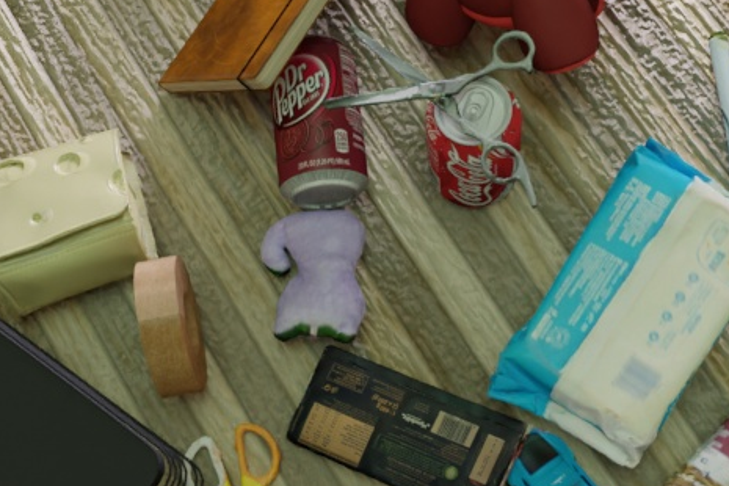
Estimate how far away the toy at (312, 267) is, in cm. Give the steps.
Edges: (312, 210), (312, 337)
Actual span ≈ 8.9 cm
Span in pixels = 337 - 210 = 127 px
Focal length ≈ 1440 px
Depth = focal length · actual span / span in pixels = 1440 · 8.9 / 127 = 100.9 cm
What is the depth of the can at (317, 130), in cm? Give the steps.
Edges: (309, 36), (325, 209)
Actual span ≈ 12.4 cm
Span in pixels = √((325 - 309)² + (209 - 36)²) = 174 px
Depth = focal length · actual span / span in pixels = 1440 · 12.4 / 174 = 102.6 cm
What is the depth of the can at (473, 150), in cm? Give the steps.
Edges: (479, 79), (479, 208)
Actual span ≈ 8.8 cm
Span in pixels = 208 - 79 = 129 px
Depth = focal length · actual span / span in pixels = 1440 · 8.8 / 129 = 98.2 cm
